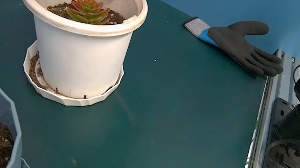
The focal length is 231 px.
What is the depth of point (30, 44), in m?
0.417
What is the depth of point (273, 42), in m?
0.636
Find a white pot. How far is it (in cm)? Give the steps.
Pixel: (81, 53)
Edges: (36, 39), (148, 8)
Apparent size = √((148 - 36)² + (39 - 8)²) = 116 px
Physical size ≈ 15.3 cm
Depth = focal length × physical size / apparent size = 231 × 15.3 / 116 = 30.5 cm
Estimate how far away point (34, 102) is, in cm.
34.3
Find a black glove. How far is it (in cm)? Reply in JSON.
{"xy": [242, 45], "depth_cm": 54.1}
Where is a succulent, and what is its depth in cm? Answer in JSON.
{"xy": [86, 11], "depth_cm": 31.8}
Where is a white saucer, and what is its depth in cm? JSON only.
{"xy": [75, 99], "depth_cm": 34.4}
